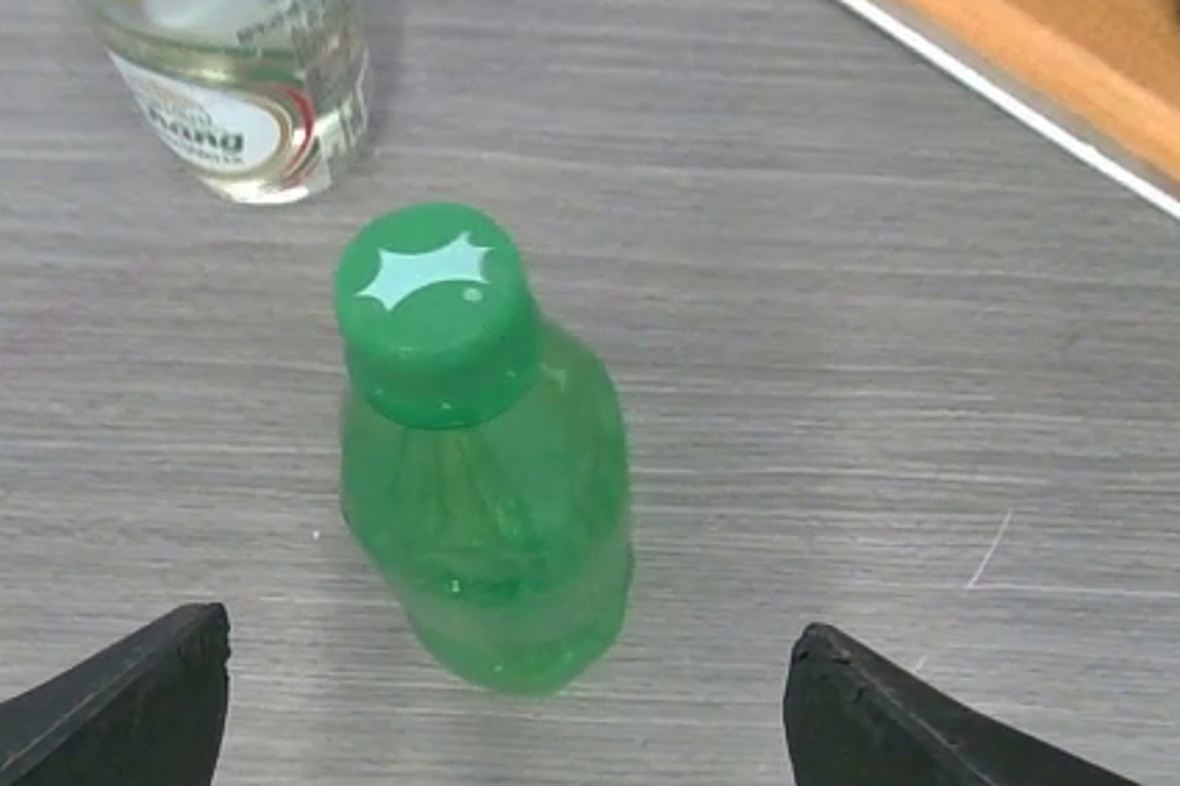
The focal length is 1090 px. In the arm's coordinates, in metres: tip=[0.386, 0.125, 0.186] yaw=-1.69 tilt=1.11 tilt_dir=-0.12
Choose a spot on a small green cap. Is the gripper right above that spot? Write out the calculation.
Small green cap: at (440, 320)
Where the gripper would land: (512, 710)
Offset right in the picture ~ -0.009 m
Offset up in the picture ~ 0.046 m
Picture right, in the arm's axes = (cos(yaw), sin(yaw)) = (cos(-1.69), sin(-1.69)) = (-0.119, -0.993)
Picture up, in the arm's axes = (-sin(yaw), cos(yaw)) = (0.993, -0.119)
Move = offset right * picture right + offset up * picture up = -0.009 * (-0.119, -0.993) + 0.046 * (0.993, -0.119) = (0.047, 0.003) m
Target = tip + move = (0.386, 0.125) + (0.047, 0.003) = (0.433, 0.128) m
Distance to move = sqrt(0.047**2 + 0.003**2) = 0.047 m
Lined up (within 0.02 m)? 0.047 >= 0.02, so no
